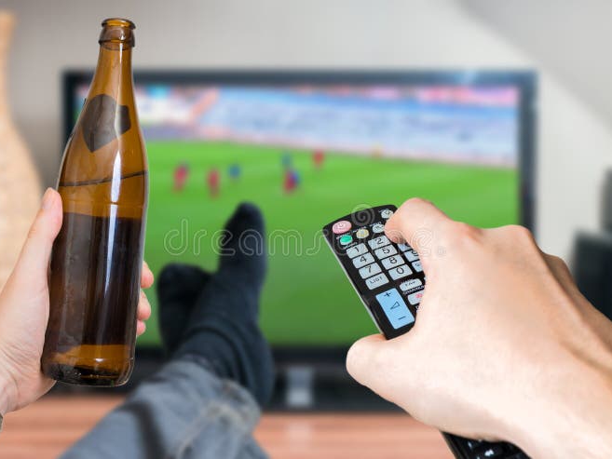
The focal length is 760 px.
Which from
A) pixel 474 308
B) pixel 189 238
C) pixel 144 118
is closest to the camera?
pixel 474 308

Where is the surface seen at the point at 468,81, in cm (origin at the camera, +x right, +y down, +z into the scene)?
(33, -30, 153)

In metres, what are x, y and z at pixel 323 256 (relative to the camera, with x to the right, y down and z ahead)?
(0.03, 0.05, 1.42)

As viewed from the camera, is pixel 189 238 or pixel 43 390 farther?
pixel 189 238

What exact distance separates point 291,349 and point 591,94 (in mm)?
887

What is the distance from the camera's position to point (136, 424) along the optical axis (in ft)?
2.51

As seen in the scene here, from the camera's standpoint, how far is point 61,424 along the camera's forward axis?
1431 mm

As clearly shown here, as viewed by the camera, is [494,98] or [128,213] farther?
[494,98]

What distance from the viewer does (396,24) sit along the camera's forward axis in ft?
5.58

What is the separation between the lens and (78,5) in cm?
164

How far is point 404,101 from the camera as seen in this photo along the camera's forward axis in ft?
5.05

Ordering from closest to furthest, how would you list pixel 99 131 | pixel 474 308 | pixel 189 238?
pixel 474 308
pixel 99 131
pixel 189 238

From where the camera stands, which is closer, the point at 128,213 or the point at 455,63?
the point at 128,213

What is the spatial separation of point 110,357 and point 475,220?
116cm

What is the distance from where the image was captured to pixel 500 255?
1.22ft

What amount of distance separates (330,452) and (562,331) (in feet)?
3.51

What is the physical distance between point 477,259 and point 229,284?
34.6 inches

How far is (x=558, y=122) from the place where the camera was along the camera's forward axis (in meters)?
1.73

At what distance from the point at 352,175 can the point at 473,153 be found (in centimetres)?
25

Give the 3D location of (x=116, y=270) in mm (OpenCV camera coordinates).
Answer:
(-112, 24, 451)

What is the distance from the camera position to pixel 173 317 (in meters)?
1.26

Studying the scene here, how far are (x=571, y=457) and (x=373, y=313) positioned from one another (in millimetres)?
146

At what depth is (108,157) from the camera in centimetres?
47
